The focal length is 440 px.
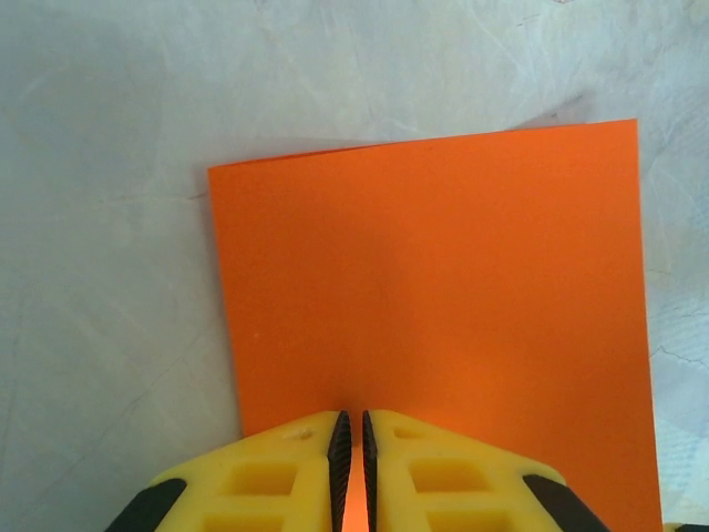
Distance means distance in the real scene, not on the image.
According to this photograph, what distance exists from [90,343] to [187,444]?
2.5 centimetres

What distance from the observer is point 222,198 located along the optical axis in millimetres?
65

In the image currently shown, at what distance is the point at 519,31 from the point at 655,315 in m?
0.14

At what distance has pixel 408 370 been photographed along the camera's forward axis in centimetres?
8.8

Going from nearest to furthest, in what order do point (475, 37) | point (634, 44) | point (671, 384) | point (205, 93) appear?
1. point (205, 93)
2. point (475, 37)
3. point (634, 44)
4. point (671, 384)

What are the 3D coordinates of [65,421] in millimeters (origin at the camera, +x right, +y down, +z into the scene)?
(-41, 22, 62)

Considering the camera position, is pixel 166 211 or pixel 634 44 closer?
pixel 166 211

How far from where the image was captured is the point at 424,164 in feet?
0.27

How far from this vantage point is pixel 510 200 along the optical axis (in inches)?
3.55

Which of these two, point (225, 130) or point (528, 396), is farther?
point (528, 396)

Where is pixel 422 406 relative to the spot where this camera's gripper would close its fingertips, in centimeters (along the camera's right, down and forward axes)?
(1.5, -0.6, -0.1)

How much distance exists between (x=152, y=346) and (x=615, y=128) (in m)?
0.10

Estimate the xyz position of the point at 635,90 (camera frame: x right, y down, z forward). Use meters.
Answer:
(0.079, -0.049, 0.119)

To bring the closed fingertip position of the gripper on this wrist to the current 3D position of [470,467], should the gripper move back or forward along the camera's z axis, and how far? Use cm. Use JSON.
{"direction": "back", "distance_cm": 2.4}

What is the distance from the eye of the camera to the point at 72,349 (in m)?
0.06

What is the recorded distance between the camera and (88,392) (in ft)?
0.21

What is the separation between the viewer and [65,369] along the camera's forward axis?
0.06 m

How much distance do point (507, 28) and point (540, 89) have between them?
0.02 metres

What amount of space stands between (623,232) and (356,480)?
0.274ft

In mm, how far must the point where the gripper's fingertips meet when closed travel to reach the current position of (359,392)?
13

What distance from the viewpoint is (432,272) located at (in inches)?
3.39

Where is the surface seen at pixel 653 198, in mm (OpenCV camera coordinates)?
(101, -23, 142)

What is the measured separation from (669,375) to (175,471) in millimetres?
222

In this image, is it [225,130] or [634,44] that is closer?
[225,130]

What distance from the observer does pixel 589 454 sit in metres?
0.11

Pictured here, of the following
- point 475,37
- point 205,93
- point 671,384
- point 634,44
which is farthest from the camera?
point 671,384

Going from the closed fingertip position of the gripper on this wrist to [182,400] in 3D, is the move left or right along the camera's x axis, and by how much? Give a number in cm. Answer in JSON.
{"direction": "left", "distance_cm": 2.8}
